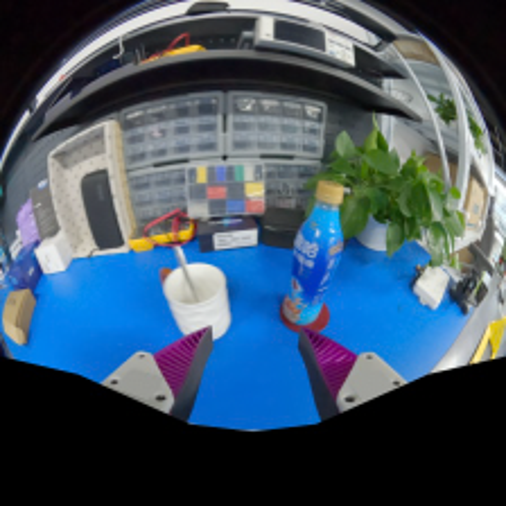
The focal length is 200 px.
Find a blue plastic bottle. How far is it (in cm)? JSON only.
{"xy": [319, 242], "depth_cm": 20.0}
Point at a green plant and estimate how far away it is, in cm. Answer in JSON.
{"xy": [414, 202], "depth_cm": 27.4}
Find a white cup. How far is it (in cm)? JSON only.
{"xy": [213, 308], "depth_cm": 23.6}
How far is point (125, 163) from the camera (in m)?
0.40
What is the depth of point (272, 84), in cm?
46.4
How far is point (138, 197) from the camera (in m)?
0.47
